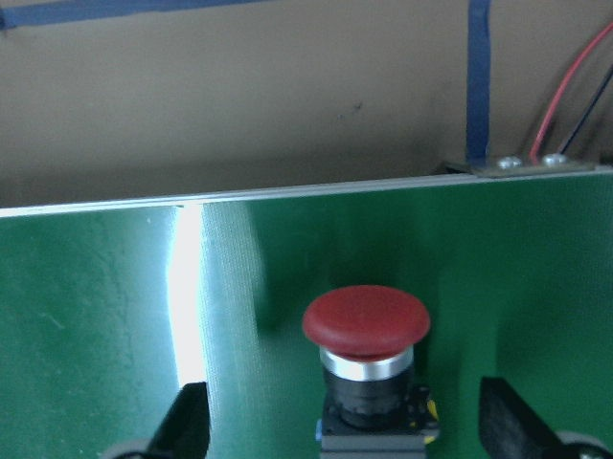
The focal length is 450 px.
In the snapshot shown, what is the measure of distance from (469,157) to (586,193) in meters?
0.073

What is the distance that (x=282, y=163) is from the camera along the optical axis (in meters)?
0.223

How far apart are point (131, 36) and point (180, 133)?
52 millimetres

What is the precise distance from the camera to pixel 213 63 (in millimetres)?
218

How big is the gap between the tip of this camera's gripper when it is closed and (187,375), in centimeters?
6.1

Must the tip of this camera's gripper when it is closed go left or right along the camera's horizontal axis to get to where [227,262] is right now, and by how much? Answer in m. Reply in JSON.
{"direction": "left", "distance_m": 0.041}

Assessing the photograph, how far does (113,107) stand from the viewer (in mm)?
228

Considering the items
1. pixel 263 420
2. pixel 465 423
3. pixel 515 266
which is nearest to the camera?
pixel 465 423

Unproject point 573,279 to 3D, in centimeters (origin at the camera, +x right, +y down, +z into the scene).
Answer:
(8.9, 1.7, 15.0)

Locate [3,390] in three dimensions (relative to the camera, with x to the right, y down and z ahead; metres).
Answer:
(-0.129, 0.068, 0.186)

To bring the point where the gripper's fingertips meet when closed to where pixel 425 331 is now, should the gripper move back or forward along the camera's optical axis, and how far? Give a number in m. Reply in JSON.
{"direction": "back", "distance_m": 0.020}

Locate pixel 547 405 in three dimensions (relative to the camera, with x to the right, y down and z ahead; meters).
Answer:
(0.086, 0.063, 0.159)

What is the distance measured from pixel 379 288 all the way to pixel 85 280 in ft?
0.368

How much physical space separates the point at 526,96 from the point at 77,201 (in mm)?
232

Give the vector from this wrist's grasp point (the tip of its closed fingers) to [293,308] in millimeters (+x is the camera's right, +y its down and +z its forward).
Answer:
(-17, -29, 4)

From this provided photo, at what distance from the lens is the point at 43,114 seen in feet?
0.766

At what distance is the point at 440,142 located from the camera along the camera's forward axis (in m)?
0.212

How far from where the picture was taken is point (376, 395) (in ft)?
0.456

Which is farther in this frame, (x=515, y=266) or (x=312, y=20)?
(x=312, y=20)

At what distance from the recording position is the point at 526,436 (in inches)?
4.23

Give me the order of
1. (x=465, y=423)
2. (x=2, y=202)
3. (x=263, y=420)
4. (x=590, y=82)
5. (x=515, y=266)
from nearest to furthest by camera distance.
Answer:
(x=465, y=423) → (x=515, y=266) → (x=263, y=420) → (x=590, y=82) → (x=2, y=202)

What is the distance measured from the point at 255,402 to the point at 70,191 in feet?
0.505

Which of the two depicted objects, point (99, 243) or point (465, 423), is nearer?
point (465, 423)

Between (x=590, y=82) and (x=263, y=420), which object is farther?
(x=590, y=82)

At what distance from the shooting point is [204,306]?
16.8cm

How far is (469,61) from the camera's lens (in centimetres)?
20.4

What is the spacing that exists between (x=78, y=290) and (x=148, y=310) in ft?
0.097
